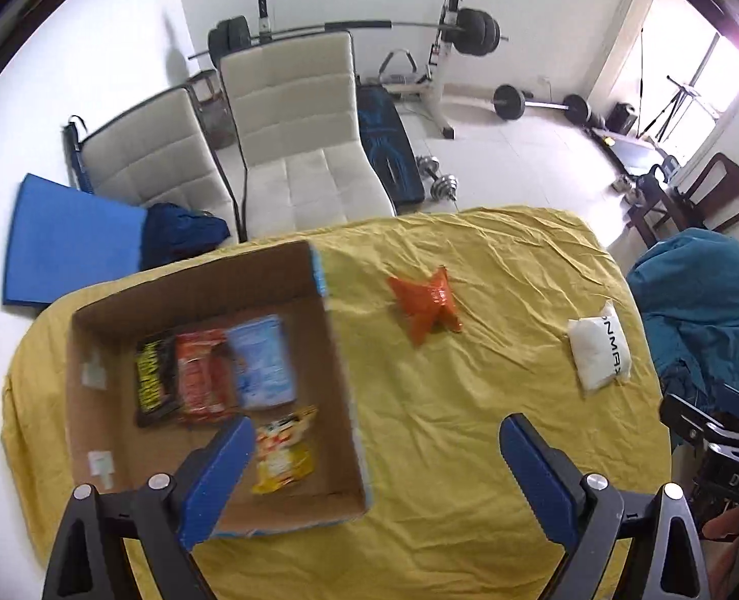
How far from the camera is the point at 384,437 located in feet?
0.993

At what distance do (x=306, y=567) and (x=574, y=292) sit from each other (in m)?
0.493

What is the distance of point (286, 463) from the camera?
258 millimetres

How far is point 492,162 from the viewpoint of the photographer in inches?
66.79

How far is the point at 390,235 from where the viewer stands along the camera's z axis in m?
0.413

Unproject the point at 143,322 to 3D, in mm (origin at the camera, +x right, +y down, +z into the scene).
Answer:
(-288, 22, 318)

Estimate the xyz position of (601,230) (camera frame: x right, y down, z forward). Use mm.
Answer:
(1448, -475, 1521)

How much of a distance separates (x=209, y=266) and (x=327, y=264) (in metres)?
0.152

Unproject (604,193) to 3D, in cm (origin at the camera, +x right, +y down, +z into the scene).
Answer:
(169.6, -82.4, 169.6)

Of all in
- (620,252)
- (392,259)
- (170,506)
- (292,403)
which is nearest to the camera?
(170,506)

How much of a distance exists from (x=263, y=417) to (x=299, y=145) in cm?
92.6

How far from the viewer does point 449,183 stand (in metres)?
1.433

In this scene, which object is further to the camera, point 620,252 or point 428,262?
point 620,252

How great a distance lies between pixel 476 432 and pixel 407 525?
0.420ft

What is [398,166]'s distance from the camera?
139.6 centimetres

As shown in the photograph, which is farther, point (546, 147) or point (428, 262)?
point (546, 147)

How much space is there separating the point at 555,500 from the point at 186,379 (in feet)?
1.162

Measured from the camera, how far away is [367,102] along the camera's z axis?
5.230 feet

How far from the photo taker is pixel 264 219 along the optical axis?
78.8 cm

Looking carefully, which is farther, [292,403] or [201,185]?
[201,185]

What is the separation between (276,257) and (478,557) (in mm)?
393

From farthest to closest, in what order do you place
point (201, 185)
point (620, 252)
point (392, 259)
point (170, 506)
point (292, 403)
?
point (620, 252) → point (201, 185) → point (392, 259) → point (292, 403) → point (170, 506)

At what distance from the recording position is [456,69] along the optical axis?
5.711 feet
